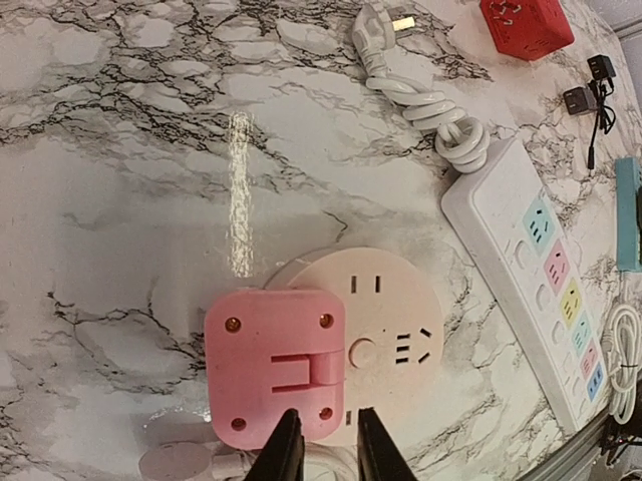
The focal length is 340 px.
If a tool sweeps the red cube socket rightward in the camera image, does the red cube socket get closer to the pink socket block at 275,343? no
If the red cube socket were nudged slightly to the right from the camera's view, would the red cube socket and the pink socket block at 275,343 end up closer together or further apart? further apart
If a robot cleared objects in order of distance from the camera, nearest first, would the pink socket block at 275,343 be cleared before the red cube socket? yes
If you rotated this photo by 180 degrees, would the red cube socket be the higher of the two, compared with the pink socket block at 275,343? no
